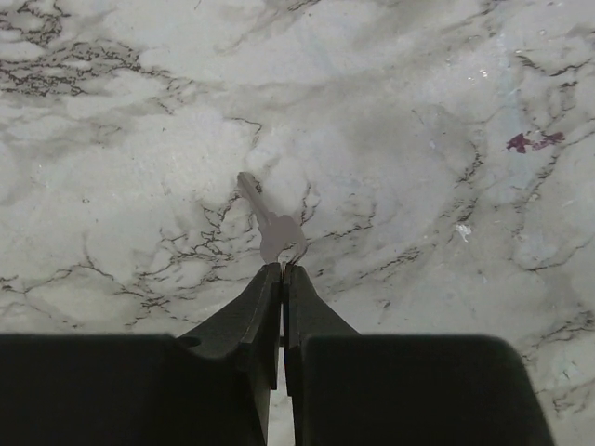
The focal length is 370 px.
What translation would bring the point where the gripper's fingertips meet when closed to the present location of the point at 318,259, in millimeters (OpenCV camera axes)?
(15, -3, 30)

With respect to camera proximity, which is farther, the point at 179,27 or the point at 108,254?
the point at 108,254

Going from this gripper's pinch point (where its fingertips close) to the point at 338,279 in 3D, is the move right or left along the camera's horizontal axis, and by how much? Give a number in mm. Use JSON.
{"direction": "right", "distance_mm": 26}

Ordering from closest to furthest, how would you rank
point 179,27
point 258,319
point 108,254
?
point 258,319, point 179,27, point 108,254

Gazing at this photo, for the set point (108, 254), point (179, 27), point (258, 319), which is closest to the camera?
point (258, 319)

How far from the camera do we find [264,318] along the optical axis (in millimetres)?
89

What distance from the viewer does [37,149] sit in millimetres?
172

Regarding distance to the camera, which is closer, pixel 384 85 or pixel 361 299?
pixel 384 85

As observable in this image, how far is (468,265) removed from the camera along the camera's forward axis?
177 millimetres

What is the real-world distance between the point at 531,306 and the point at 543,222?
0.042 metres

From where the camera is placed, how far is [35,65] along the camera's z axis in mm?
165

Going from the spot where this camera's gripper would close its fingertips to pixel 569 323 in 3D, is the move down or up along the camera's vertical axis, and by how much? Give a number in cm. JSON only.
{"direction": "down", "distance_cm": 3.0}

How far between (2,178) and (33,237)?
3.1 cm

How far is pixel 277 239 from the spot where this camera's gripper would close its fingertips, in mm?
31

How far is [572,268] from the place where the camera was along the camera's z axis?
175 mm

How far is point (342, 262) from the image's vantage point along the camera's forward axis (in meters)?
0.179

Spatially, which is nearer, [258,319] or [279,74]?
[258,319]

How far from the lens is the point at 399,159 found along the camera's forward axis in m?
0.168

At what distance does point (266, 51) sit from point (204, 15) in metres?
0.031

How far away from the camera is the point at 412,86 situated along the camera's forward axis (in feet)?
0.530

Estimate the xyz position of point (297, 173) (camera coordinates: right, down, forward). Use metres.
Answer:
(-0.001, -0.025, 0.171)

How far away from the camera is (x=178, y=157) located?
171 mm

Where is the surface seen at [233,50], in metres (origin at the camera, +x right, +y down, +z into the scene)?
(-0.030, -0.079, 0.161)

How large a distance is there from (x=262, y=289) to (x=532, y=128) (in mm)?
143

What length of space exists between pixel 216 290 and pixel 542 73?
0.593ft

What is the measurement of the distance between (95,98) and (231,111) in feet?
0.209

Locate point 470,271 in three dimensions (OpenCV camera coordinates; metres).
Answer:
(0.083, 0.022, 0.177)
